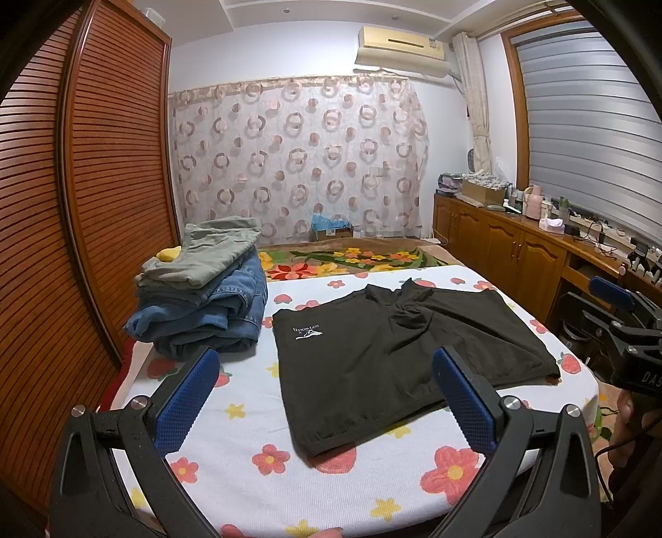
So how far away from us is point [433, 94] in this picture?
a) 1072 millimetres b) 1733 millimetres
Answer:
b
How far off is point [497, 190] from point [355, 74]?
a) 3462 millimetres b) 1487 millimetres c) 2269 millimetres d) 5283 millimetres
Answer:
b
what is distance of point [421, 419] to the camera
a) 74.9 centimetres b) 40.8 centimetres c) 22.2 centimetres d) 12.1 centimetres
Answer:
c
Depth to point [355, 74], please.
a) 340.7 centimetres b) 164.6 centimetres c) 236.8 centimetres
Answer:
b
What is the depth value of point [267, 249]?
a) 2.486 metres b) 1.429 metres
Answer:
b
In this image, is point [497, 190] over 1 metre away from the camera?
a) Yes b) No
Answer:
a
